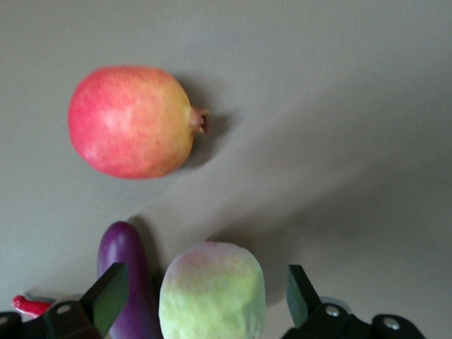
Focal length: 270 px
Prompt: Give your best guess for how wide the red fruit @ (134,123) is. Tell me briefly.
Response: That'd be about 0.07 m.

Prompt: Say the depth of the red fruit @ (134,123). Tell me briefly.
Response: 0.15 m.

